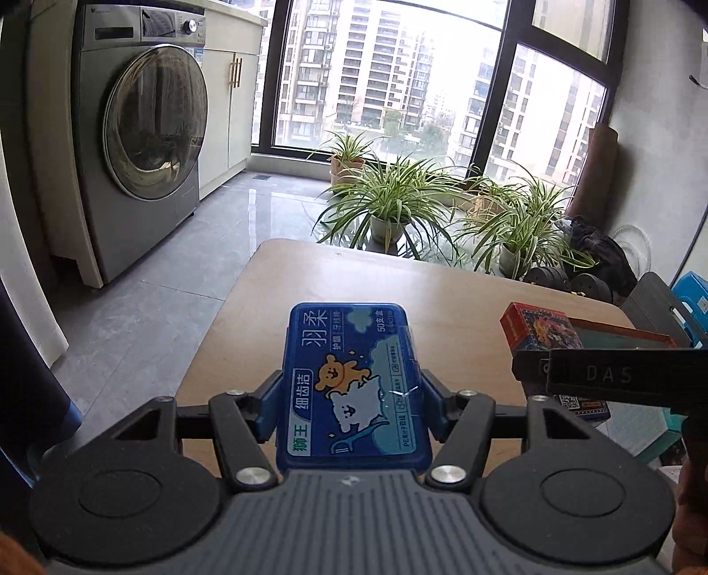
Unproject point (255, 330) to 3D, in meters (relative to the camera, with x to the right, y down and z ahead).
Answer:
(-0.086, 0.024, 0.284)

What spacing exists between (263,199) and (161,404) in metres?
1.47

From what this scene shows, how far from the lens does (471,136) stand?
155.9 centimetres

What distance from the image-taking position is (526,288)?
1.357 ft

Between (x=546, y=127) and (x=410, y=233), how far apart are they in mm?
1152

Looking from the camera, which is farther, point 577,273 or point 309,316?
point 577,273

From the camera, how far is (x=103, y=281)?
2.482 ft

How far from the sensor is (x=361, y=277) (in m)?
0.37

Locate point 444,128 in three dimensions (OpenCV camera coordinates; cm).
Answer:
(49.5, -94.0, 155.6)

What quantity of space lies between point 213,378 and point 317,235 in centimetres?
101.4

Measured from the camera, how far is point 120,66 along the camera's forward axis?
0.50 m

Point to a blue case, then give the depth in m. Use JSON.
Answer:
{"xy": [352, 389], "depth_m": 0.126}

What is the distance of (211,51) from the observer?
34.90 inches

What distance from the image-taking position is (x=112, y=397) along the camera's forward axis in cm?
54.5

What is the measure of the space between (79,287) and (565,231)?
1.91 metres

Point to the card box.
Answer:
(542, 332)

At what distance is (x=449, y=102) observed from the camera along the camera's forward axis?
4.805 feet

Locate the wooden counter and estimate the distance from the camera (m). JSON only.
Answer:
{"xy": [275, 283], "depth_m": 0.341}

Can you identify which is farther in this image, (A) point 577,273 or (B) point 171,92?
(A) point 577,273
